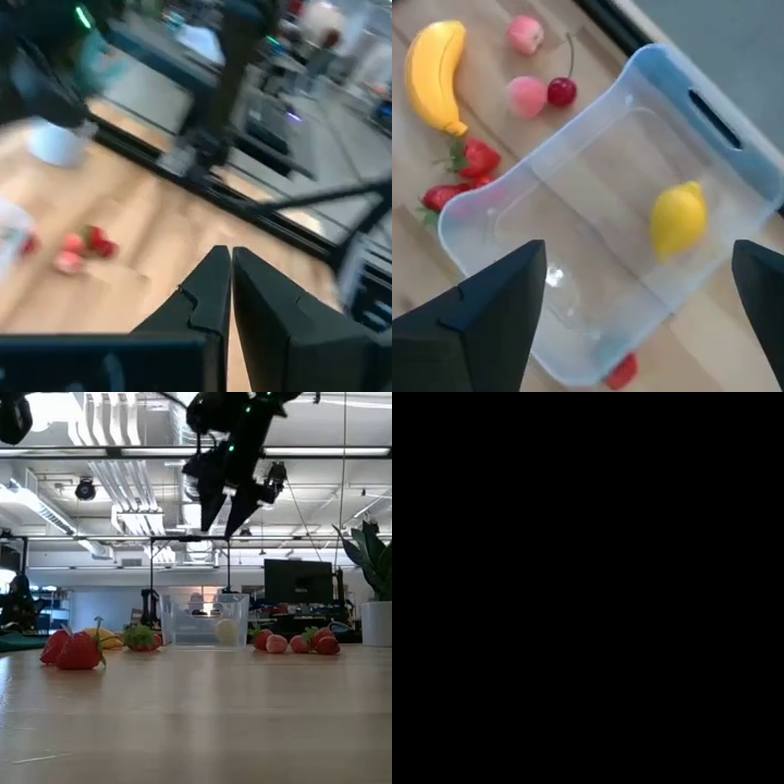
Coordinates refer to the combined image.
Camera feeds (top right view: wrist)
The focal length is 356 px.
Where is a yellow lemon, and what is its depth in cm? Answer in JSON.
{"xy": [680, 218], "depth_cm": 26.3}
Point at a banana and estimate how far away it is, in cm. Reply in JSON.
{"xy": [436, 74], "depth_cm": 27.3}
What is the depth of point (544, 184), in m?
0.30
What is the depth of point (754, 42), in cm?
120.8
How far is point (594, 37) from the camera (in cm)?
31.8
